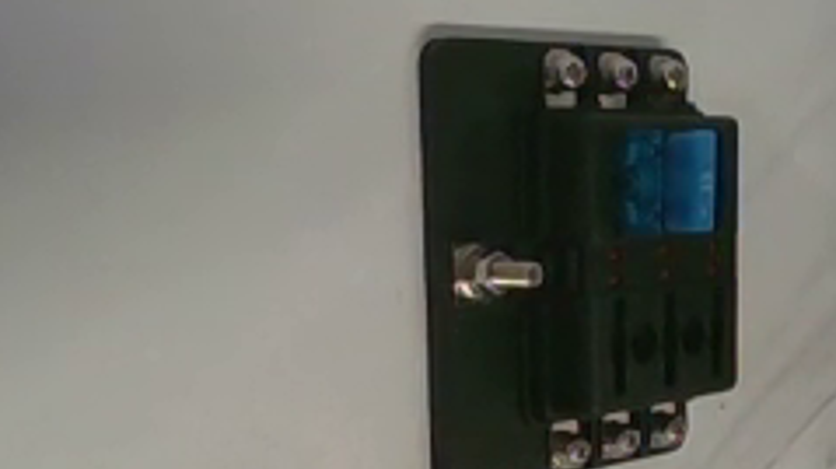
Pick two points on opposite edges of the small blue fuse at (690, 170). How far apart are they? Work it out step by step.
True size ≈ 1.9 cm
Edges: (690, 131), (690, 232)
Apparent size = 232 − 131 = 101 px
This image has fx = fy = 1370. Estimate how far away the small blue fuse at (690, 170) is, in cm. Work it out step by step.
Distance from the camera = focal length × true size ÷ apparent size = 1370 × 1.9 ÷ 101 = 25.8 cm
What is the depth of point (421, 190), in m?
0.252
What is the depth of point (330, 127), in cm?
23.8
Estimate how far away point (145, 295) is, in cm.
21.8
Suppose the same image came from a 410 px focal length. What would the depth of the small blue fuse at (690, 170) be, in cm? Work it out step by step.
Distance from the camera = focal length × true size ÷ apparent size = 410 × 1.9 ÷ 101 = 7.7 cm
